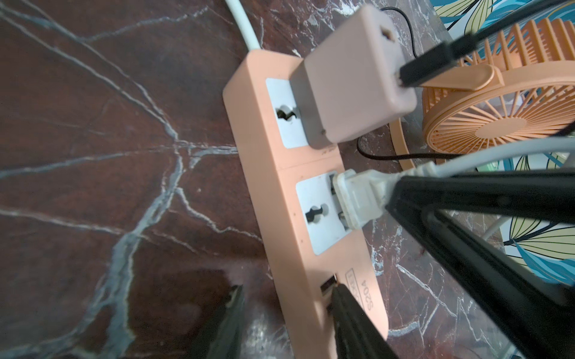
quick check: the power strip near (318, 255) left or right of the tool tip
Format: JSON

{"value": "right"}

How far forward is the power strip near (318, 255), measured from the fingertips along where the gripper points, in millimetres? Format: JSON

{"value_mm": 8}

